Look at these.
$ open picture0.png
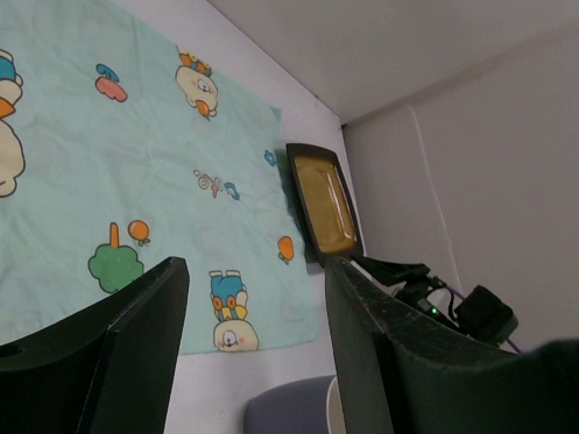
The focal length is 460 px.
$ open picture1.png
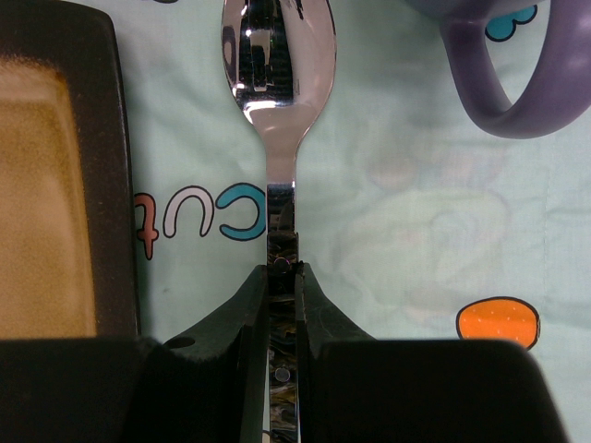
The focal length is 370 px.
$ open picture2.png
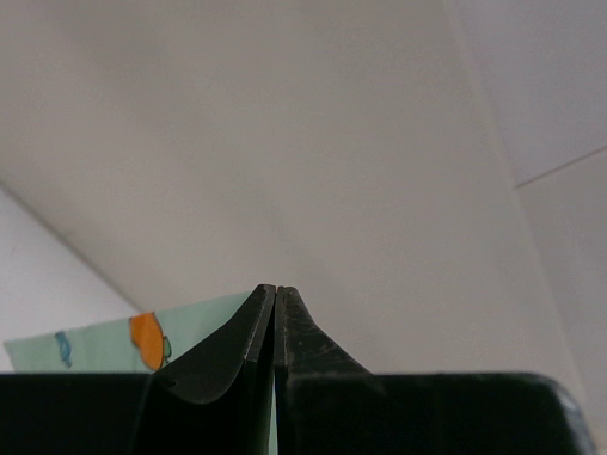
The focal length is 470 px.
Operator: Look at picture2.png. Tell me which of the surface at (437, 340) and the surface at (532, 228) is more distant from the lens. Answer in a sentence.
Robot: Of the surface at (437, 340) and the surface at (532, 228), the more remote from the camera is the surface at (437, 340).
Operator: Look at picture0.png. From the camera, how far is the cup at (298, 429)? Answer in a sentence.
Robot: Seen from the camera, the cup at (298, 429) lies at a depth of 16.1 in.
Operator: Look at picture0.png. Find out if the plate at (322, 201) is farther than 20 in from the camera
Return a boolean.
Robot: True
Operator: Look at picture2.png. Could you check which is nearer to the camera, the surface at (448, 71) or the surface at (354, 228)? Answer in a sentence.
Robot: Of the surface at (448, 71) and the surface at (354, 228), the camera is closer to the surface at (448, 71).
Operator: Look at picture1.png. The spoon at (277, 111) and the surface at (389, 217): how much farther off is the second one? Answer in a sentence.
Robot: Compared with the spoon at (277, 111), the surface at (389, 217) is farther from the lens by 0.9 in.
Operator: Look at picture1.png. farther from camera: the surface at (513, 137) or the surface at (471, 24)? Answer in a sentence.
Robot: Between the surface at (513, 137) and the surface at (471, 24), the more distant from the lens is the surface at (471, 24).
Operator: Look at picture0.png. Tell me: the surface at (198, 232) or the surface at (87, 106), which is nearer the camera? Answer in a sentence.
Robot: From the camera's viewpoint, the closer of the surface at (198, 232) and the surface at (87, 106) is the surface at (87, 106).
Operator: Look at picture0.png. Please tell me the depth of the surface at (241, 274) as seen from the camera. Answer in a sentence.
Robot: The distance from the camera to the surface at (241, 274) is 20.4 in.
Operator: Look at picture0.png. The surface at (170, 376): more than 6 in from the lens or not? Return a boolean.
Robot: False
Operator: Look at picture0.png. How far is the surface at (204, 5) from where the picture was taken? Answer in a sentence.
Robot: From the lens, the surface at (204, 5) is about 24.5 in away.
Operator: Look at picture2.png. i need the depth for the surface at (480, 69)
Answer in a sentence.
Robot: The depth of the surface at (480, 69) is 20.3 in.
